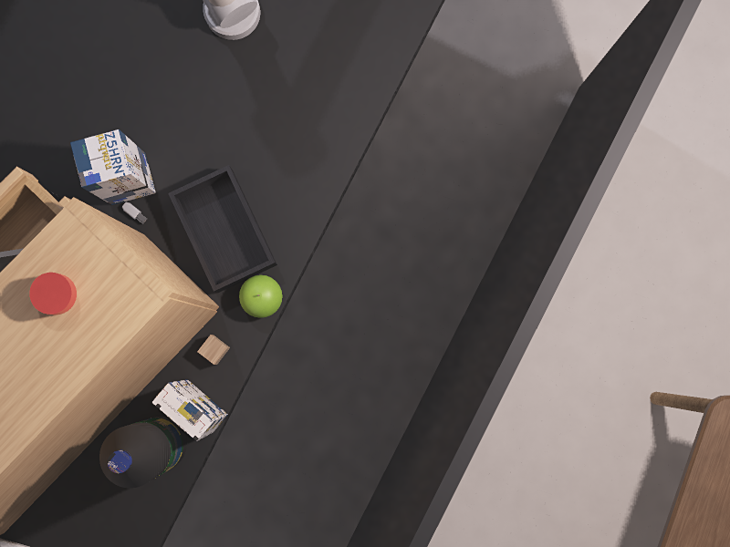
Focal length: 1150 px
[INFO] viewer distance to the bin at (x=223, y=229): 6.2 feet.
[INFO] distance from camera to the plug at (x=133, y=212): 6.1 feet.
[INFO] range point (x=203, y=196) to the box at (x=112, y=167): 0.7 feet.
[INFO] depth reading for the box at (x=112, y=167): 5.5 feet.
